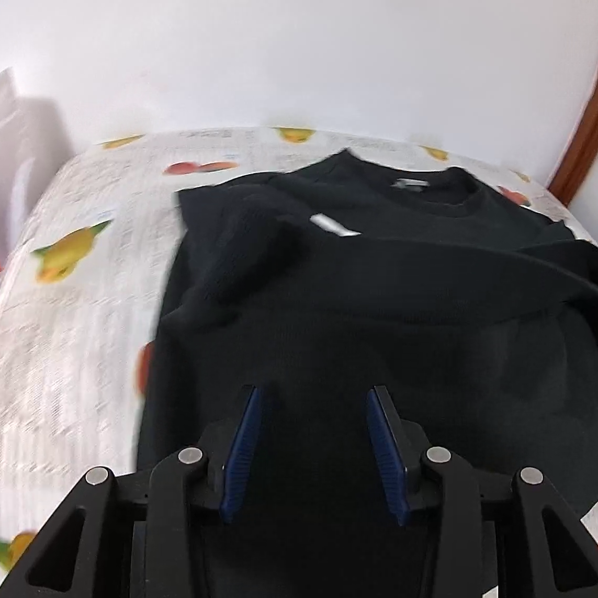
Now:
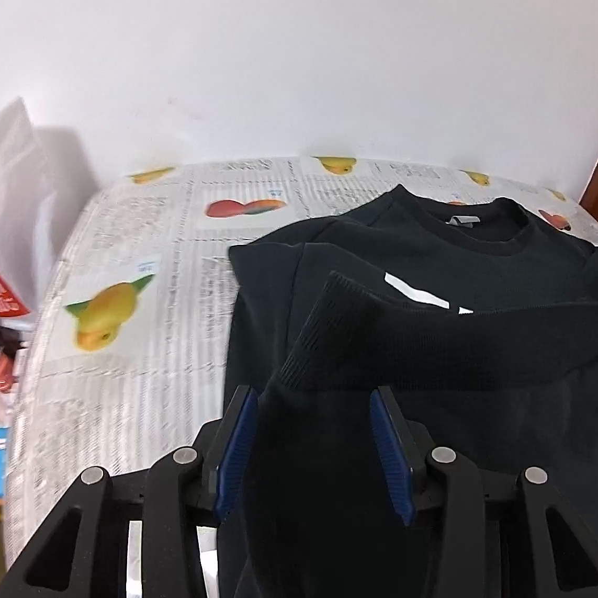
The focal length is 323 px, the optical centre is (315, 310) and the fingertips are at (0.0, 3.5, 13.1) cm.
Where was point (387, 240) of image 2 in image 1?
[329, 195]
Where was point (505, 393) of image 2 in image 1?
[434, 330]
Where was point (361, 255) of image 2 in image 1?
[297, 202]
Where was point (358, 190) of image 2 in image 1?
[310, 156]
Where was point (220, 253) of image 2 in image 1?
[173, 203]
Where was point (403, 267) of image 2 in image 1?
[341, 218]
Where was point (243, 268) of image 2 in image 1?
[188, 211]
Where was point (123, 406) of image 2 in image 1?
[71, 330]
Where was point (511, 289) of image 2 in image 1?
[452, 245]
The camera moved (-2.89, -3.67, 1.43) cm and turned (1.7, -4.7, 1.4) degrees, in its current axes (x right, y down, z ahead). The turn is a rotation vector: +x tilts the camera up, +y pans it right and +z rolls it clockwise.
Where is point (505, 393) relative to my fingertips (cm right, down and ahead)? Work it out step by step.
In image 1: (434, 330)
Lens distortion: too large to triangulate
Depth ≈ 15.2 cm
Right of the camera ≈ 10.5 cm
Down from the camera ≈ 4.6 cm
Offset = (right, down, depth) - fingertips = (10.5, 4.6, 15.2) - (0.0, 3.5, 13.1) = (10.5, 1.1, 2.1) cm
Between the fingers? no
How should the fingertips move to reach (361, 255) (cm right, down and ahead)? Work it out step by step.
In image 1: (297, 202)
Lens distortion: small
Corrected for the turn = (297, 202) rotated by (-1.7, 4.7, -1.4) degrees = (321, 213)
Disparity in y = 213 - 255 = -42 px
Pixels from centre = 213 - 310 = -97 px
Depth = (focal length · move down - pixels from centre · move ahead) / disparity = (323 · (-3.67) - (-97) · 1.43) / (-42) = (-1185.41 - (-138.71)) / (-42) = -1046.7 / (-42) = 24.9 cm
Right of the camera = (x - centre x) · depth / focal length = (361 - 315) · 24.9 / 323 = 3.5 cm
Down from the camera = (y - centre y) · depth / focal length = (255 - 310) · 24.9 / 323 = -4.2 cm
Offset = (right, down, depth) - fingertips = (3.5, -4.2, 24.9) - (0.0, 3.5, 13.1) = (3.5, -7.7, 11.8) cm
Between the fingers? no
